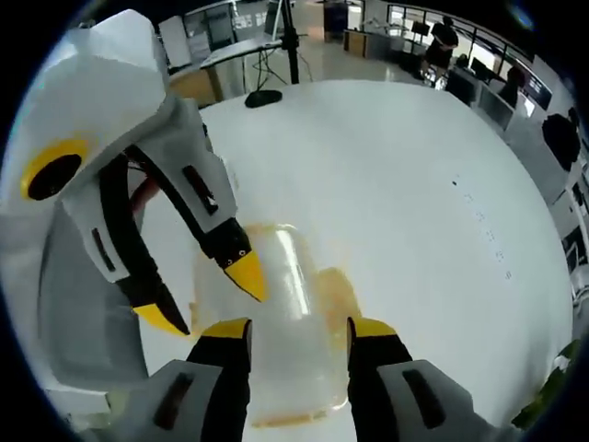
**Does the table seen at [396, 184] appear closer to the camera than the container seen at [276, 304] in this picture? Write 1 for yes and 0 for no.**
0

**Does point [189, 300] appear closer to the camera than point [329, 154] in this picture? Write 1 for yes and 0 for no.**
1

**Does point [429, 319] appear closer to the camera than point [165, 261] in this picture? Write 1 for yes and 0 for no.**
1

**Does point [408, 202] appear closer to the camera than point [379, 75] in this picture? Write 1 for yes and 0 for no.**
1

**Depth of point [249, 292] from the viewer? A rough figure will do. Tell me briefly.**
About 4 inches from the camera.

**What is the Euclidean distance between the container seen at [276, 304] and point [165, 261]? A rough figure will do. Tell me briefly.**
Best guess: 7 inches.

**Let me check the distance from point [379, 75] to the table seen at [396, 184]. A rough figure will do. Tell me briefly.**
Looks like 143 inches.

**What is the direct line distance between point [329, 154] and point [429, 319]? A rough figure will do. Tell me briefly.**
Straight line: 12 inches.

